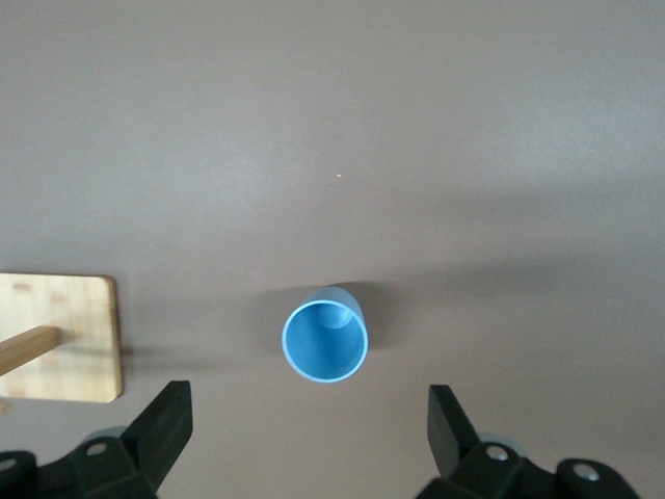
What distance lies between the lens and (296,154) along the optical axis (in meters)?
0.444

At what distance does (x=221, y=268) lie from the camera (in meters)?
0.472

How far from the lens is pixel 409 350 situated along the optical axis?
0.474 meters

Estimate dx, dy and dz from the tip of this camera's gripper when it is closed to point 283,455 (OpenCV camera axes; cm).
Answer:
(-5.6, 19.4, 34.4)

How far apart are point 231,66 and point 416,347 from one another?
0.378 meters

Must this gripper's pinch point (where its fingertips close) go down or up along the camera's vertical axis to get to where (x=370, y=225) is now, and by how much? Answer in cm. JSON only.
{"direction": "up", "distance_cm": 9.5}

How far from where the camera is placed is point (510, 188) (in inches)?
17.17

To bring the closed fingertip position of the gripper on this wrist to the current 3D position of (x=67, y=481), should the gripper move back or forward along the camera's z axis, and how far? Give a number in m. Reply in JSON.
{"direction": "back", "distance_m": 0.065}

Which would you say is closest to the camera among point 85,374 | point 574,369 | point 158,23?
point 158,23

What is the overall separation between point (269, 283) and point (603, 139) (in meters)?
0.395

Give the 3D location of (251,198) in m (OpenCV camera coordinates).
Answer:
(-0.095, -0.063, 0.456)

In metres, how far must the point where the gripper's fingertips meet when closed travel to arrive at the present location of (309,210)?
0.311

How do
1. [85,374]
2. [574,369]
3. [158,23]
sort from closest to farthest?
[158,23], [574,369], [85,374]

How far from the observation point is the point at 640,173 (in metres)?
0.425

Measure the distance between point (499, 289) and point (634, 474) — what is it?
11.24 inches

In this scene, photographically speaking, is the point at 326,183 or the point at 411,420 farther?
the point at 411,420

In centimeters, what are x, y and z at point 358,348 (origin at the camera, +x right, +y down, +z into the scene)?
(2.3, 9.4, 39.8)

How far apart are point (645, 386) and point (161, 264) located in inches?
22.96

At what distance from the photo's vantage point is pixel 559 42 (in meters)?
0.409

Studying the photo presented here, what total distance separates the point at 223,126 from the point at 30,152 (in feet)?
0.762

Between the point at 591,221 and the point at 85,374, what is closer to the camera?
the point at 591,221

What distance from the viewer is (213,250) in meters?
0.469

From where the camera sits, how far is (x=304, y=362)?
397 mm

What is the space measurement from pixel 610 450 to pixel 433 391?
1.584 ft

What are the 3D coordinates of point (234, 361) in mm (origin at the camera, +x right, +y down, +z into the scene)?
(-124, 131, 491)

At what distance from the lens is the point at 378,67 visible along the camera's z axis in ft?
1.391
